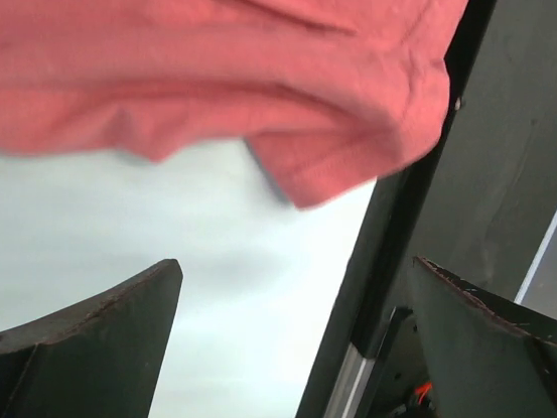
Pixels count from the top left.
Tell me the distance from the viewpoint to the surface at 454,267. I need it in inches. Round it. 10 in, roughly.
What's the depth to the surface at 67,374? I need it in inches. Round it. That's 3 in.
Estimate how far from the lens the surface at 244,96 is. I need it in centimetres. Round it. 17 cm.
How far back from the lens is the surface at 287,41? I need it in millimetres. Its depth is about 165 mm.
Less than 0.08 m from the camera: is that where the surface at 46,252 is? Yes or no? No.
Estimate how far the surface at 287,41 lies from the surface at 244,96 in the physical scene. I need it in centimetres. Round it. Somewhere around 3 cm.
